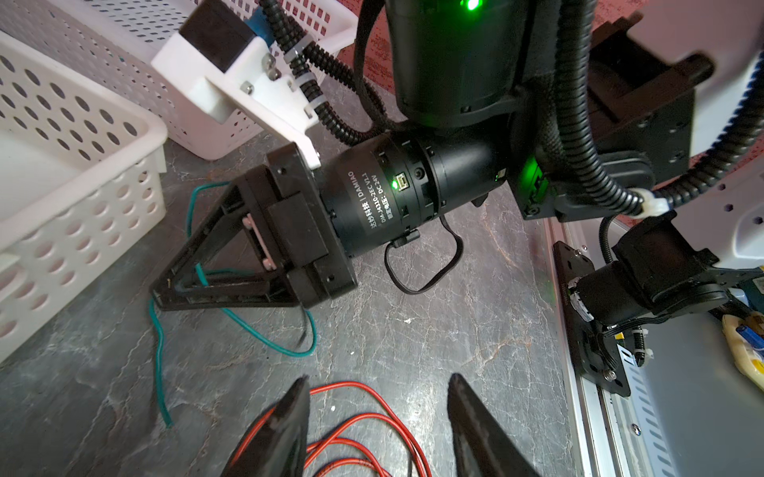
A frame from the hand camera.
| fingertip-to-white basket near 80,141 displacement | left: 21 centimetres, up: 6 centimetres, forward: 13 centimetres |
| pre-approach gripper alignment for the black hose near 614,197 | right: 9 centimetres, up: 5 centimetres |
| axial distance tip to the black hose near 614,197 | 4 centimetres |
